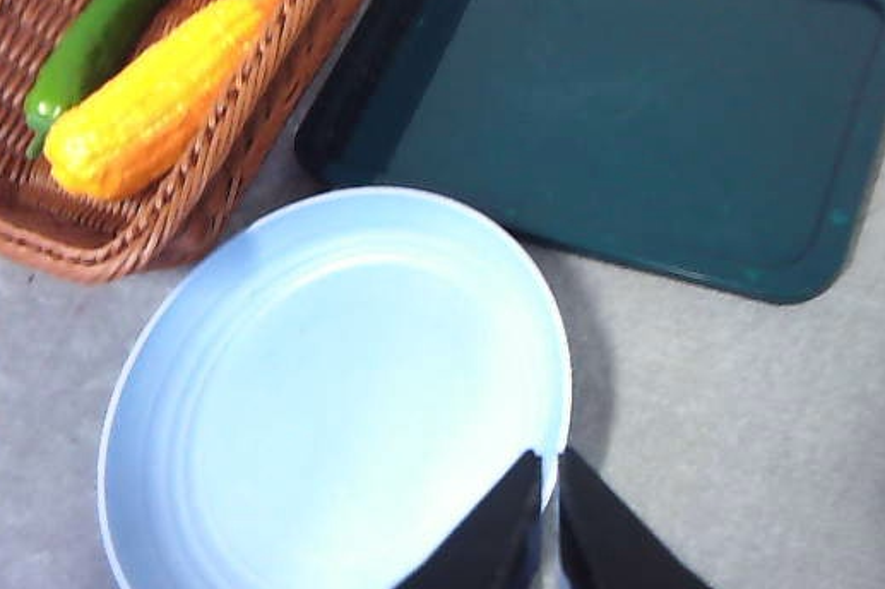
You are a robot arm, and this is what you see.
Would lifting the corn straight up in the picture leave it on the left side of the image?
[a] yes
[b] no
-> a
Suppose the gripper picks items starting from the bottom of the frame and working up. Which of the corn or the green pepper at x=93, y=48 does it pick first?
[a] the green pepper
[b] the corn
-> b
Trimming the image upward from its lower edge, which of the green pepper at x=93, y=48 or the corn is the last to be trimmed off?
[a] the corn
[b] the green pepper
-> b
